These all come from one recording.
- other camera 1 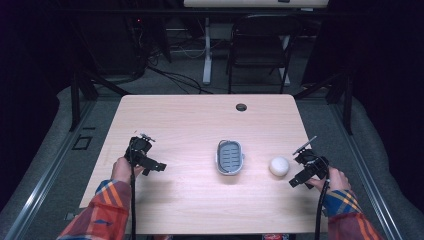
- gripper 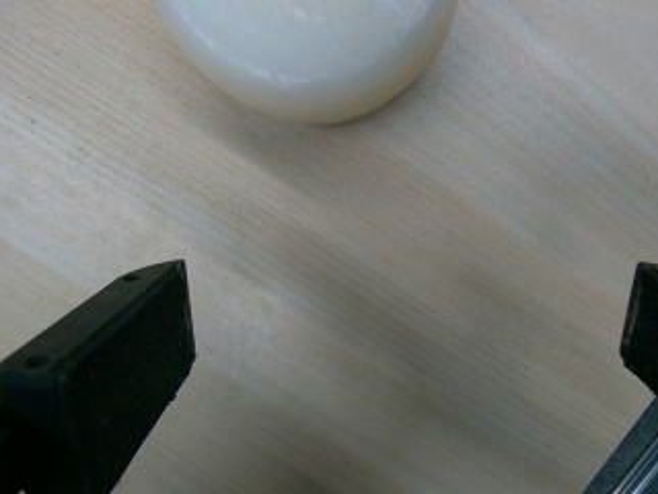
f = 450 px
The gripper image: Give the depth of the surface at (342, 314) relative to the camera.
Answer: 14 centimeters
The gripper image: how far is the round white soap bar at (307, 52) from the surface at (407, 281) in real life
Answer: 7 centimeters
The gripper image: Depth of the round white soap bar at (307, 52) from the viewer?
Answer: 9 centimeters
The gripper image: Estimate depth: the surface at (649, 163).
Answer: 12 centimeters
